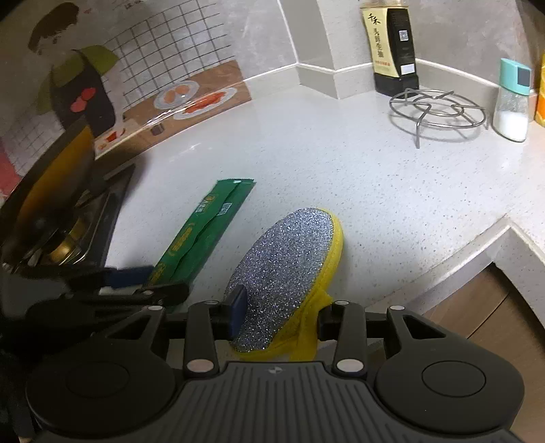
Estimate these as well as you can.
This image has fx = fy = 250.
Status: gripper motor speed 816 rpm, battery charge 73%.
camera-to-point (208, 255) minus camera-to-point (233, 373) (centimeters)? 18.6 centimetres
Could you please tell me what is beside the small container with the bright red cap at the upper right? The cap of that container is actually teal rather than red, and a metal wire stand is beside it.
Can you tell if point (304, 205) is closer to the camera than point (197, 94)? Yes
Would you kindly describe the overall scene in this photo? The photo shows a pale speckled countertop, apparently in a kitchen, with a black gripper reaching in from the bottom edge. Various items sit on the counter, and part of the wall behind it is covered in decorative tiles.
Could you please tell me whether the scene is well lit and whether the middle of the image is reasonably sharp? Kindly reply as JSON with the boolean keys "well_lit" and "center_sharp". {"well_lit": true, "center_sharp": true}
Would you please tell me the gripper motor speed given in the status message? The reported gripper motor speed is 816 rpm.
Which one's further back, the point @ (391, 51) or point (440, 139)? The point @ (391, 51)
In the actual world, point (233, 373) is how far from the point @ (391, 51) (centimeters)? 48.8 centimetres
